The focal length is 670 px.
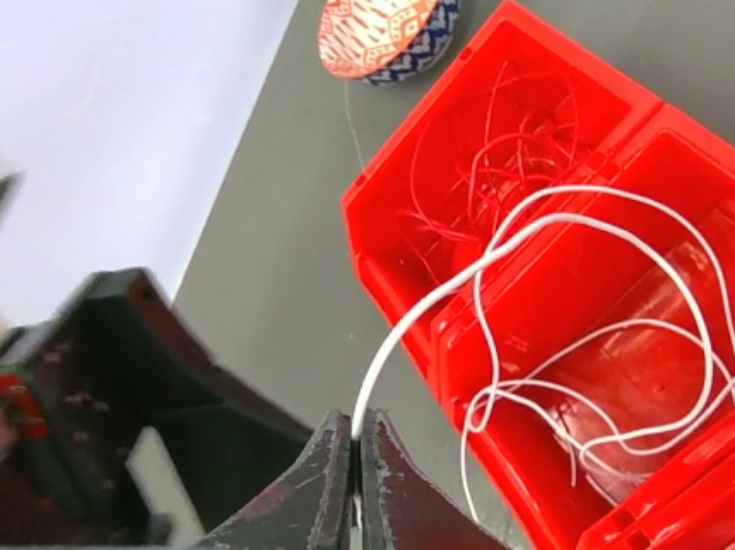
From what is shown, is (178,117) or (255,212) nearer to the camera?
(255,212)

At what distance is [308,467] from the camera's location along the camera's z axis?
104 mm

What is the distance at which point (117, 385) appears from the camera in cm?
20.2

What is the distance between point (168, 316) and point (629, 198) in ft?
0.66

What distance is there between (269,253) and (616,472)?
13.37 inches

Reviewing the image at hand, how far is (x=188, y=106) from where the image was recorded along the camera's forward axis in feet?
2.27

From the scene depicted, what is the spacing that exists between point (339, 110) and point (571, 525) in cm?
38.5

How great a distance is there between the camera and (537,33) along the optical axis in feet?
1.10

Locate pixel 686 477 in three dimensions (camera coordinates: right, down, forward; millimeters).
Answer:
(111, 71, 226)

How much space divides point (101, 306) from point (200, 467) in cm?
6.3

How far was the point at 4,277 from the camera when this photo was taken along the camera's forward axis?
0.62 m

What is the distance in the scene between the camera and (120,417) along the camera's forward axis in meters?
0.20

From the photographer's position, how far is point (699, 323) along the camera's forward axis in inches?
12.05

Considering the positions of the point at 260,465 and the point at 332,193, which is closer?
the point at 260,465

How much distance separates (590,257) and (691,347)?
0.07 metres

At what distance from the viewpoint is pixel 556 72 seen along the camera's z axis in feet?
1.10

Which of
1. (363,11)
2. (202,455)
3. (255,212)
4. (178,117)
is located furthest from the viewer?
(178,117)

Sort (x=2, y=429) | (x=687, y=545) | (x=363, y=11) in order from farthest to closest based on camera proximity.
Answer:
1. (x=363, y=11)
2. (x=687, y=545)
3. (x=2, y=429)

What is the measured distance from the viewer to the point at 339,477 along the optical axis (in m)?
0.10

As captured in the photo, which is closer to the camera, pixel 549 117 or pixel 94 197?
pixel 549 117

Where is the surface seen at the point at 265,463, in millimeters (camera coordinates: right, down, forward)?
(-33, 62, 215)

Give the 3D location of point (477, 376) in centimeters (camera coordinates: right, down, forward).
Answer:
(5.6, 5.2, 33.5)

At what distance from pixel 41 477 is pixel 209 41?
0.60 metres
